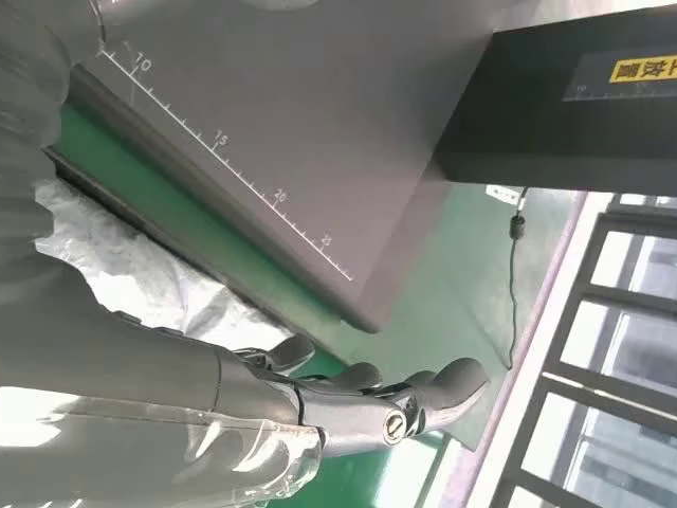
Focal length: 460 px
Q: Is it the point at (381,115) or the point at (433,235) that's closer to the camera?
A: point at (381,115)
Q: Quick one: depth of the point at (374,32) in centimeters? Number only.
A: 23.3
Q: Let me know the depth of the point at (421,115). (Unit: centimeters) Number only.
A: 26.7
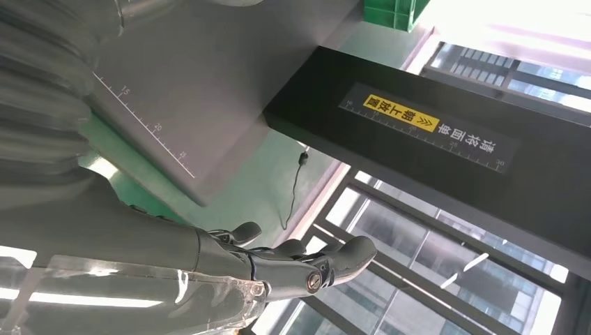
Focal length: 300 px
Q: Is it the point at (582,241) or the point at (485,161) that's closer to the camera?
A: point at (582,241)
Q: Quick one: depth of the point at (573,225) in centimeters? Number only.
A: 23.1
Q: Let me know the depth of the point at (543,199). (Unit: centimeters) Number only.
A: 24.3
